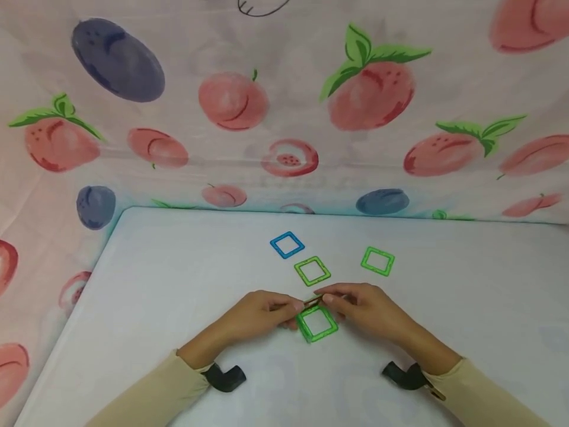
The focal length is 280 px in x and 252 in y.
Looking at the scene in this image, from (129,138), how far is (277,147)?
0.243 meters

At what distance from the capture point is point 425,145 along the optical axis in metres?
0.455

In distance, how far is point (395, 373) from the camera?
1.406ft

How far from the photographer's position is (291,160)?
0.485 meters

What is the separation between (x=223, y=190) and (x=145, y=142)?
0.175 m

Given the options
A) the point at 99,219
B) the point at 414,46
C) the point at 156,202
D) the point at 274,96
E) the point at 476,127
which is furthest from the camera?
the point at 156,202

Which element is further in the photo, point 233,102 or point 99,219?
point 99,219

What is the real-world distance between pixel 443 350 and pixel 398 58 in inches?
15.84

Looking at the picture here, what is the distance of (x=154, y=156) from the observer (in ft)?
1.578

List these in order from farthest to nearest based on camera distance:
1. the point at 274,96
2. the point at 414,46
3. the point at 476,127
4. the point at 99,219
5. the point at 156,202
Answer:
the point at 156,202 → the point at 99,219 → the point at 476,127 → the point at 274,96 → the point at 414,46

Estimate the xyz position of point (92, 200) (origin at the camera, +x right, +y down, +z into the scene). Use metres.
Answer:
(-0.381, -0.028, 0.537)

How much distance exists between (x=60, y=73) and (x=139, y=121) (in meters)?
0.109

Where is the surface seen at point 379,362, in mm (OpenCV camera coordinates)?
(146, 259, 455)

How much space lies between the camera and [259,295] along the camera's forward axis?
45.3cm

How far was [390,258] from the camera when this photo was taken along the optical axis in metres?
0.585

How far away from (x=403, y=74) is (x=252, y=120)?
0.653 feet

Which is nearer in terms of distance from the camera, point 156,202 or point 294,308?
point 294,308

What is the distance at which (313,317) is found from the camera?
504 mm

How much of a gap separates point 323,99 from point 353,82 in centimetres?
4.1

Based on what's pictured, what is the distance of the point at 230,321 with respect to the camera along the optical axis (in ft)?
1.345

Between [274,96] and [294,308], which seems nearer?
[274,96]

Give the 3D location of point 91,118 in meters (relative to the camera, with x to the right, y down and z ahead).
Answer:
(-0.294, -0.161, 0.414)

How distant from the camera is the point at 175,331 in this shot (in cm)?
47.2
